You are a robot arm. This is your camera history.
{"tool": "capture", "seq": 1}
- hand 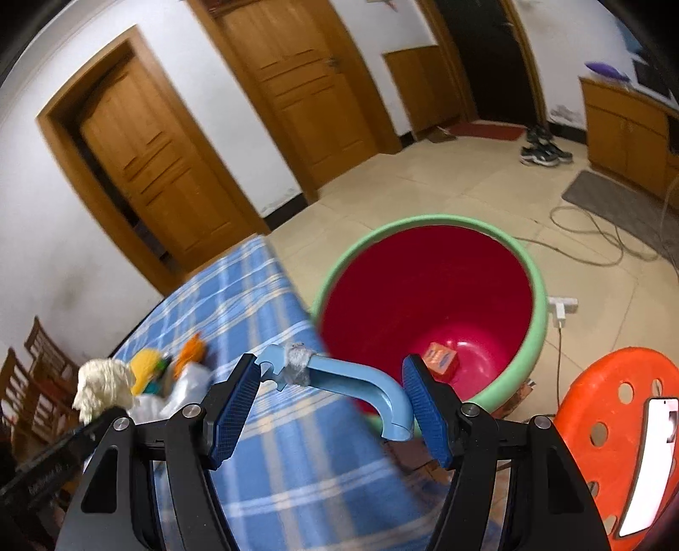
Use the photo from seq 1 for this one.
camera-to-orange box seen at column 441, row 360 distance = 38.3 cm
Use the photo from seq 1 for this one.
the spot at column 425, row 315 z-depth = 39.6 cm
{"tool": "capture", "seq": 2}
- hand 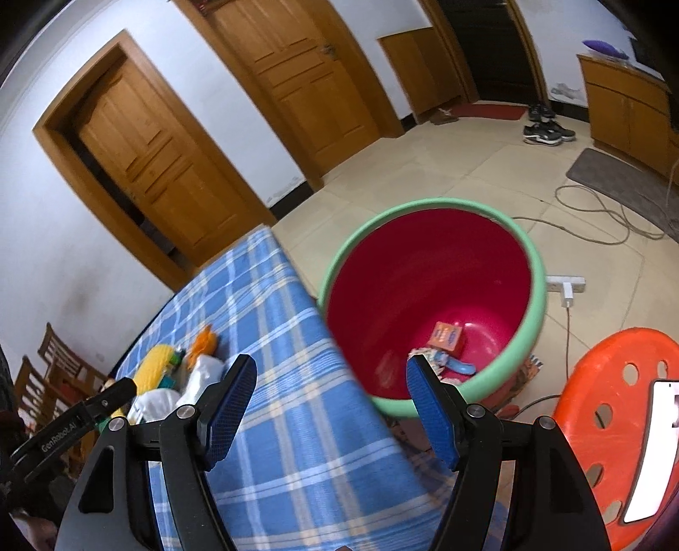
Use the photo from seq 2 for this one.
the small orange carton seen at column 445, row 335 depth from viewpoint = 39.7 cm
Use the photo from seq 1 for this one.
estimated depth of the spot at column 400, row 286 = 35.9 cm
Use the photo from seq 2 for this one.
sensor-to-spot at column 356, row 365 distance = 33.9 cm
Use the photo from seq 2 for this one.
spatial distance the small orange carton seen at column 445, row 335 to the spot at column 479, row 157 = 135.3 cm
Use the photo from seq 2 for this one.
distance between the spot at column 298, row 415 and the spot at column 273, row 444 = 3.5 cm
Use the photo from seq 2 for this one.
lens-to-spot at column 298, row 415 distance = 19.3 cm
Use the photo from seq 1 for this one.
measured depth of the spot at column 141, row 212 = 170.3 cm
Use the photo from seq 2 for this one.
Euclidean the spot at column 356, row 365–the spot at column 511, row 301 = 22.7 cm
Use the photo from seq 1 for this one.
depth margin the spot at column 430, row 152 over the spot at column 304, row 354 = 162.8 cm
